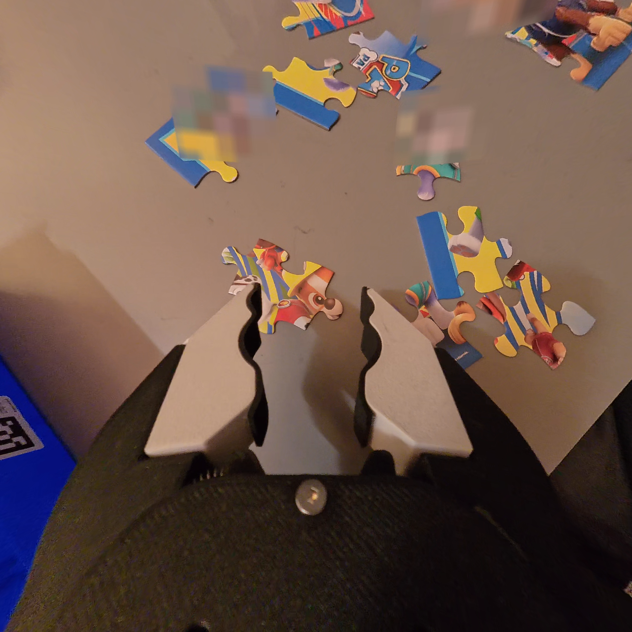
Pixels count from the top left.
Along the camera's viewing axis, the spot at pixel (353,394) is 16.4 centimeters out.
From the viewpoint of this photo, the spot at pixel (302,2) is 22.0 centimeters away.
The spot at pixel (54,331) has a depth from the camera of 17.8 centimeters.
